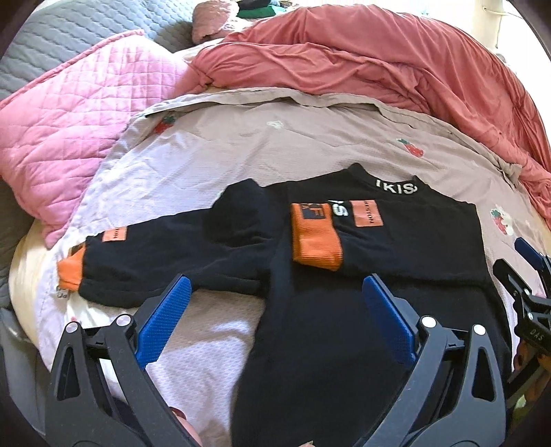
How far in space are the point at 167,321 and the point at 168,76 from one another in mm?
652

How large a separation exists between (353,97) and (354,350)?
1.732 feet

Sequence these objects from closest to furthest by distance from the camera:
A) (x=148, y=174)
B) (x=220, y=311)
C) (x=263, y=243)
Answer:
(x=220, y=311) → (x=263, y=243) → (x=148, y=174)

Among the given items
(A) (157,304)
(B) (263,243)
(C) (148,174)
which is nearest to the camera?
(A) (157,304)

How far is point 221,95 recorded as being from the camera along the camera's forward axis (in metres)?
0.415

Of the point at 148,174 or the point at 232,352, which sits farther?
the point at 148,174

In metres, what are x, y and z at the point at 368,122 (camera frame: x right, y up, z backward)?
(0.224, 0.231, -0.432)

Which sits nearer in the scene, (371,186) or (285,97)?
(371,186)

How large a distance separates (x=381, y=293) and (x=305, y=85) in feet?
1.715

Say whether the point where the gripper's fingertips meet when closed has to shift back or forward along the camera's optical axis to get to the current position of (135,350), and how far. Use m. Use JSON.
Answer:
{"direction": "back", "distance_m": 0.076}

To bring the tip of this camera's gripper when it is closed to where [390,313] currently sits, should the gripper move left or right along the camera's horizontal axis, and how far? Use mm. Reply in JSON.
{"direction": "right", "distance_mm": 50}

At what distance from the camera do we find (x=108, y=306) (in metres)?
0.183

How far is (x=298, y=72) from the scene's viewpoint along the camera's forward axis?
44.4 cm

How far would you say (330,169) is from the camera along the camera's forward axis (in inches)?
13.20

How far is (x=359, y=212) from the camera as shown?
10.65 inches

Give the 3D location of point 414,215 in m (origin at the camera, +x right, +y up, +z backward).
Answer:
(0.213, 0.006, -0.274)

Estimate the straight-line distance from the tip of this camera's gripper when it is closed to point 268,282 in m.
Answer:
0.071

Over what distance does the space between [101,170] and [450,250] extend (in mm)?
638

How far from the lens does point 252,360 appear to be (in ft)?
0.518

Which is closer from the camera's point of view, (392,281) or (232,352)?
(232,352)

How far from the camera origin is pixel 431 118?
1.414ft

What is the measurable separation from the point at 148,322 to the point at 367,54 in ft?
2.246

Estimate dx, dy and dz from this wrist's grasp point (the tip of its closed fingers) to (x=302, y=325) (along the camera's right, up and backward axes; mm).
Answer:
(27, -68, -55)

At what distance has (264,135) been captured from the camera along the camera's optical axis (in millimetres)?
384

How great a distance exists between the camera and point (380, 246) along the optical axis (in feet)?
0.755

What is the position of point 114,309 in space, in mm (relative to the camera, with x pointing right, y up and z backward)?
(-192, -109, -183)

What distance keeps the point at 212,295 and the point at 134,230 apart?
15.6 centimetres
